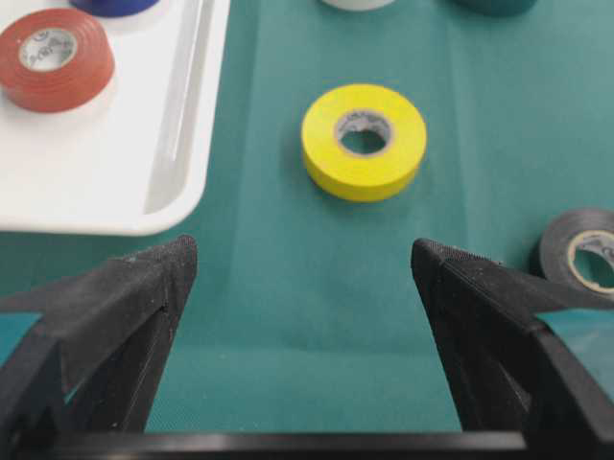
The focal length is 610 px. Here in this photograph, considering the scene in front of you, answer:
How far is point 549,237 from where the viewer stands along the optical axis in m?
0.336

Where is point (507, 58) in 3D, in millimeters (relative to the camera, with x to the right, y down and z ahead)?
(143, -114, 415)

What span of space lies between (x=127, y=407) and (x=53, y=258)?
0.246 meters

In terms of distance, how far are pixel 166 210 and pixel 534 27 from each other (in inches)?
11.55

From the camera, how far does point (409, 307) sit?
33.3cm

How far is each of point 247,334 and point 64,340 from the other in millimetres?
238

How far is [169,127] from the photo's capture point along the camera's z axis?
15.20 inches

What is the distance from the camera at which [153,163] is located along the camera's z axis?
37.4 cm

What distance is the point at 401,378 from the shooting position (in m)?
0.315

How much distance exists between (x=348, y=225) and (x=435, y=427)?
0.120 m

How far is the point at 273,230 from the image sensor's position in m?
0.354

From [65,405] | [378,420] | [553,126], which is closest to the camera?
[65,405]

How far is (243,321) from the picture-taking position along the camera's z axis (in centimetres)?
32.9

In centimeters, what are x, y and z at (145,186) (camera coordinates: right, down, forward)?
(-9.1, -2.3, 36.7)

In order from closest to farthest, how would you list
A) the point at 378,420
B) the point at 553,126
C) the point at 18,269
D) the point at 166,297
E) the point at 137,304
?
the point at 137,304, the point at 166,297, the point at 378,420, the point at 18,269, the point at 553,126

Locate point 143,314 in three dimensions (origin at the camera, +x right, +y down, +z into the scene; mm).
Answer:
(-31, 18, 124)

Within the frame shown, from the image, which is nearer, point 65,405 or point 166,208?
point 65,405

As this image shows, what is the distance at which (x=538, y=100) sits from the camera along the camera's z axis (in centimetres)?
39.9

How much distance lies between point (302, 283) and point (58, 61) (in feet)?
0.722

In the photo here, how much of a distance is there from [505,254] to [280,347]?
0.138 meters

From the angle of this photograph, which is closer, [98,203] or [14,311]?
[14,311]

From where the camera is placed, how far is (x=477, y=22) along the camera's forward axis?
1.413 feet

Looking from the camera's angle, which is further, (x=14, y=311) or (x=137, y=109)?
(x=137, y=109)
